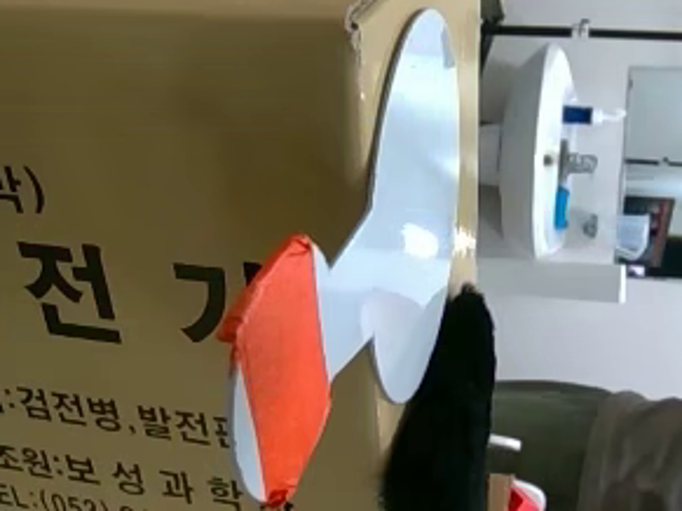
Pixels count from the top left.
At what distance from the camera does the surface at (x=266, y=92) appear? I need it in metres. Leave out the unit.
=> 0.131
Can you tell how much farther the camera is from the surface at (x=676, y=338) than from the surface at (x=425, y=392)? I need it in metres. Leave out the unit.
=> 2.306
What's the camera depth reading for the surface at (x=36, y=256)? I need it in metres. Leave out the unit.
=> 0.160
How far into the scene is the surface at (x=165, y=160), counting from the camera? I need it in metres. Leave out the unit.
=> 0.142
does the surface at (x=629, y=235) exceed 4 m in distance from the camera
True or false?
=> False.
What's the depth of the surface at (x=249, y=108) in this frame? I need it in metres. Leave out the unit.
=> 0.133
